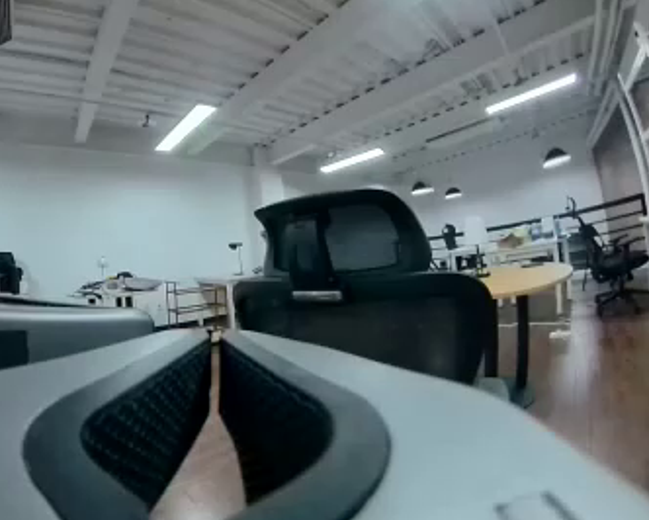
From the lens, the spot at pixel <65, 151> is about 8 ft away.
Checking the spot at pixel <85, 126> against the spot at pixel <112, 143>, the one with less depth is the spot at pixel <85, 126>.
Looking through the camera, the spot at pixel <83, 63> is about 6 ft away.
